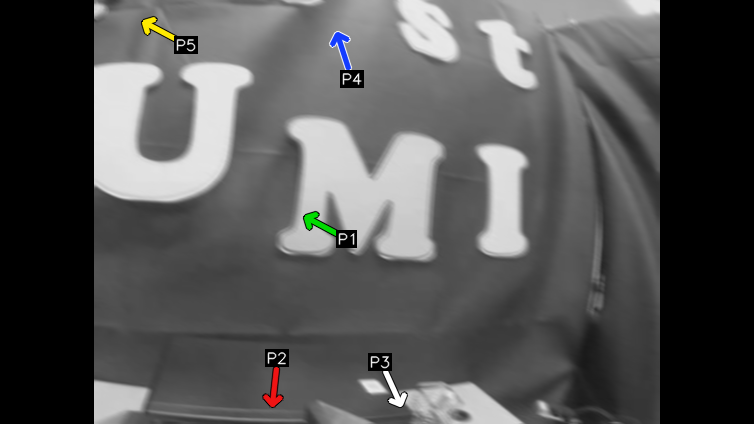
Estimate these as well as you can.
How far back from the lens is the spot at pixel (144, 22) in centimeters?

Roughly 56.7 cm

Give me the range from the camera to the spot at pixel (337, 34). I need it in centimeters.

Roughly 73.9 cm

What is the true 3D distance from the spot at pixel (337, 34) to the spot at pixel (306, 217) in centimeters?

Roughly 47.8 cm

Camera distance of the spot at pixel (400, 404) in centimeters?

Roughly 42.4 cm

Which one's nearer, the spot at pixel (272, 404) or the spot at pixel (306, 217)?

The spot at pixel (272, 404)

